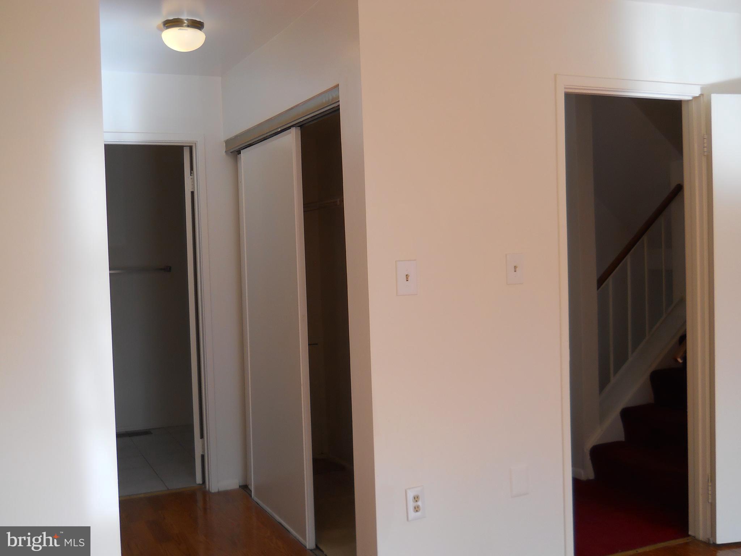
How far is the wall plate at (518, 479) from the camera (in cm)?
325.3
